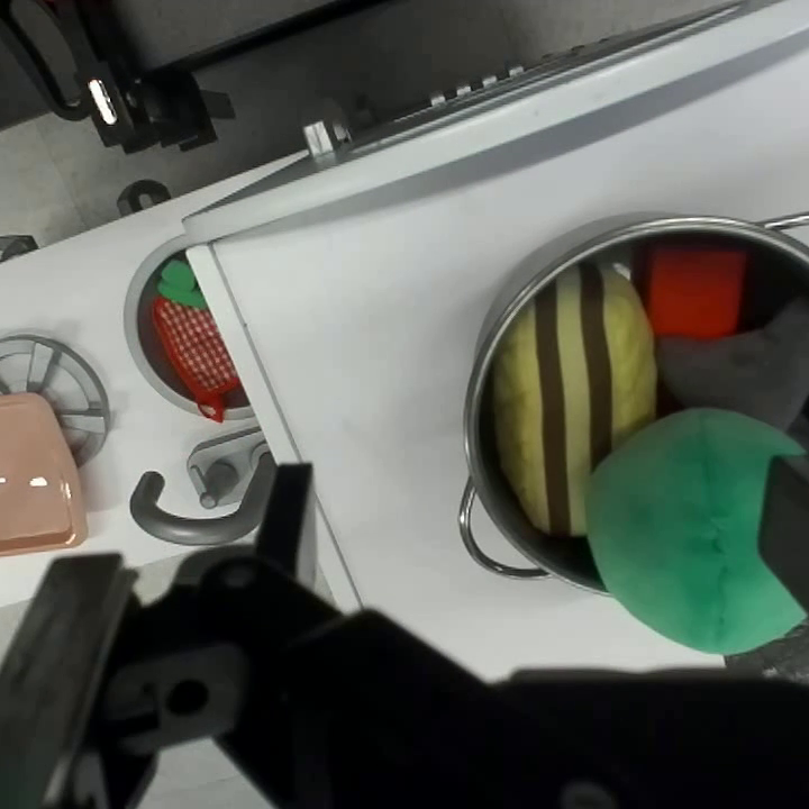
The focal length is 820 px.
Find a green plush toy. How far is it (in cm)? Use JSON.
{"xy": [678, 484], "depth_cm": 21.4}
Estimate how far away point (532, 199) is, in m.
0.28
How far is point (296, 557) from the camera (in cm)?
12.6
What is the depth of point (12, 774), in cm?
8.0
